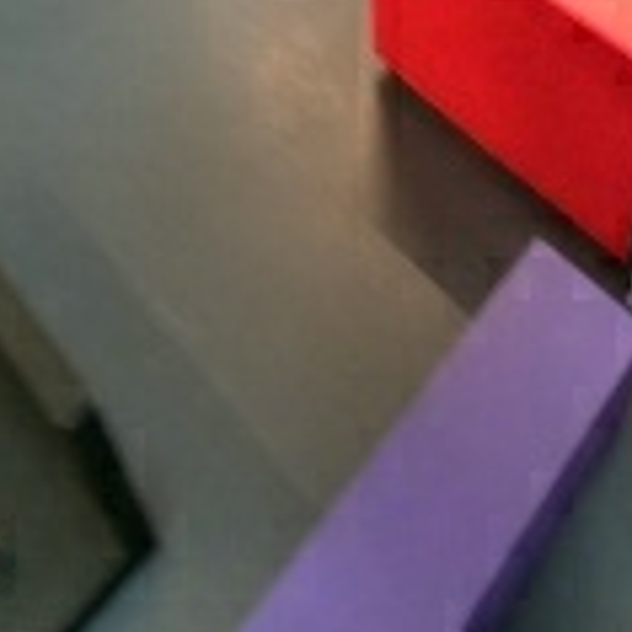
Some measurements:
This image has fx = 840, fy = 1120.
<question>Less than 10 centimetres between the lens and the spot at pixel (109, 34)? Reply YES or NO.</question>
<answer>NO</answer>
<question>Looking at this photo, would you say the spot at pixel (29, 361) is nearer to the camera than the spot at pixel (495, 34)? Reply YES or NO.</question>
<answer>YES</answer>
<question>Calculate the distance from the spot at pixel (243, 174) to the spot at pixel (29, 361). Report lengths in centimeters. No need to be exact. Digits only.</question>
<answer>10</answer>
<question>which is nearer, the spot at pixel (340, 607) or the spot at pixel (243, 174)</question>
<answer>spot at pixel (340, 607)</answer>
